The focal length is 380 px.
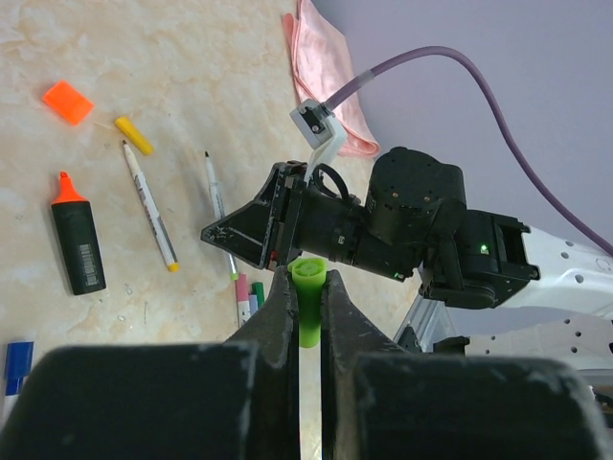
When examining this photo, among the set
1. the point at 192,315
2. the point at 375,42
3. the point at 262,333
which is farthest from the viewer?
the point at 375,42

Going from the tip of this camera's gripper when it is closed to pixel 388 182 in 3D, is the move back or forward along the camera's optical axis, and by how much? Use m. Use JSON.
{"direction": "forward", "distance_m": 0.117}

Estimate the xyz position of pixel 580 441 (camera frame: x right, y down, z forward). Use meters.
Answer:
(0.021, 0.017, 0.030)

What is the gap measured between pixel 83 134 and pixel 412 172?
284 mm

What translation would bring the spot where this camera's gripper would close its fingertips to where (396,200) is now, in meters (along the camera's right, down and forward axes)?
(0.057, -0.040, 0.108)

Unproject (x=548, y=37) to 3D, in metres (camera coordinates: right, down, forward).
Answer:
(0.410, -0.334, 0.641)

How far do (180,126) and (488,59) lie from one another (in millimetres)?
591

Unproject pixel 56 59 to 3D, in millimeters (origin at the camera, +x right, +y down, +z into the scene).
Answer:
(-224, -150, 325)

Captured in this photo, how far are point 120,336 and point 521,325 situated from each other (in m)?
0.842

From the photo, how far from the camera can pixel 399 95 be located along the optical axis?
0.796 metres

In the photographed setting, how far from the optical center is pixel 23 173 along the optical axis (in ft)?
0.933

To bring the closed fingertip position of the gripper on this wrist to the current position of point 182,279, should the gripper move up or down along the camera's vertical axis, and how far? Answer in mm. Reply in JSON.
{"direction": "down", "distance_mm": 29}

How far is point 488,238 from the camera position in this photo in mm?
315

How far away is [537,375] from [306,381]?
0.081m

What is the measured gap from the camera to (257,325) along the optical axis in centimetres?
9.0

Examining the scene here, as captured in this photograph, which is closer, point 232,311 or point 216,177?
point 232,311

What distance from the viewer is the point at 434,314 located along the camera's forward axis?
84.6 centimetres

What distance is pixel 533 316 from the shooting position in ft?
2.717

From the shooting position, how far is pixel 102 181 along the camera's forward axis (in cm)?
33.2

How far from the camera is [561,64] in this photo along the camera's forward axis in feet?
2.112

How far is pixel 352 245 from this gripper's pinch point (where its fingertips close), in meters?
0.183

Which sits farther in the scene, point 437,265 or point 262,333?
point 437,265

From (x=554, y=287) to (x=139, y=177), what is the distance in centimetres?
38.2

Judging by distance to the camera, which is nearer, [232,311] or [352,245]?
[352,245]

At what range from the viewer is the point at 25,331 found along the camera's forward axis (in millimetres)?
262

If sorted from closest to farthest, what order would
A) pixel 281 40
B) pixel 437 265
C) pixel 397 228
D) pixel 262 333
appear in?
1. pixel 262 333
2. pixel 397 228
3. pixel 437 265
4. pixel 281 40

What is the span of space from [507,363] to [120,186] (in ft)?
1.212
